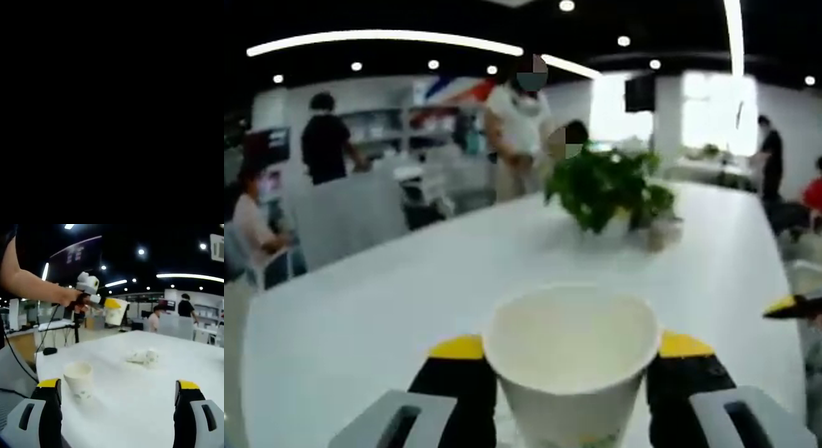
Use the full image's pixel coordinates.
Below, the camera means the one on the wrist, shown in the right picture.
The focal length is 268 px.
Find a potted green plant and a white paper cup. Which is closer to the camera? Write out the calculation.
Potted green plant: at (612, 189), depth ≈ 67.2 cm
White paper cup: at (573, 395), depth ≈ 6.8 cm
Compare the depths: 6.8 < 67.2
Answer: white paper cup
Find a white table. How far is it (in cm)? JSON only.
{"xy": [388, 314], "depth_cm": 45.5}
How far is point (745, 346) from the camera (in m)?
0.366
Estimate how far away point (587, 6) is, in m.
2.787
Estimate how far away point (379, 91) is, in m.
3.505
